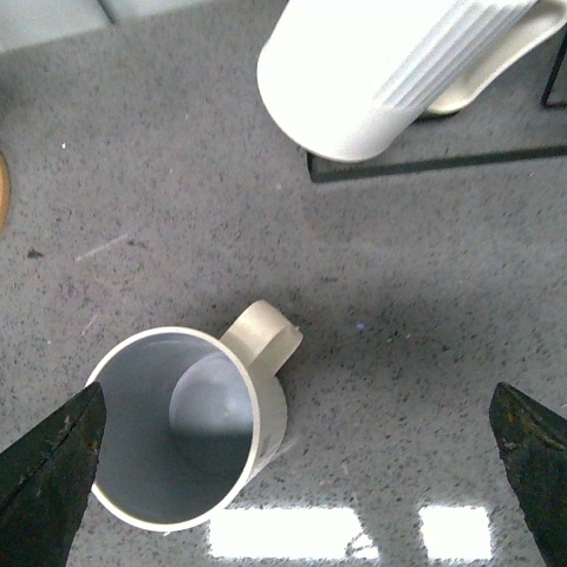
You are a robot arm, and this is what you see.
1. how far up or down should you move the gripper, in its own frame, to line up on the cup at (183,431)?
0.150 m down
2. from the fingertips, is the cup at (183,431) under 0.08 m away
no
